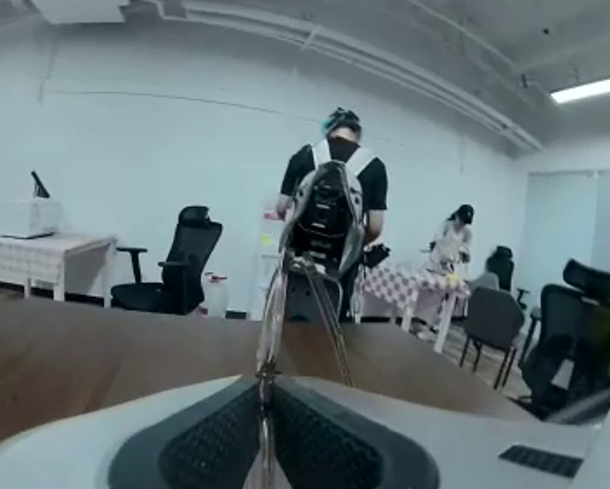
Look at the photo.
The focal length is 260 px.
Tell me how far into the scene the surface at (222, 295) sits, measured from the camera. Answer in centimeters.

Its depth is about 206.4 cm.

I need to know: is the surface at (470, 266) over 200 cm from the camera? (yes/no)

yes

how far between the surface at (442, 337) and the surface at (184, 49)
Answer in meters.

About 3.681 m apart.

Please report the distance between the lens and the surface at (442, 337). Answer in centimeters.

Somewhere near 229.5 cm.

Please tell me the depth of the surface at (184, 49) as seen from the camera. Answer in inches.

The surface at (184, 49) sits about 80.1 in away.

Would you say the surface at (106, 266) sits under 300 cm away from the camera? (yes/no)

yes

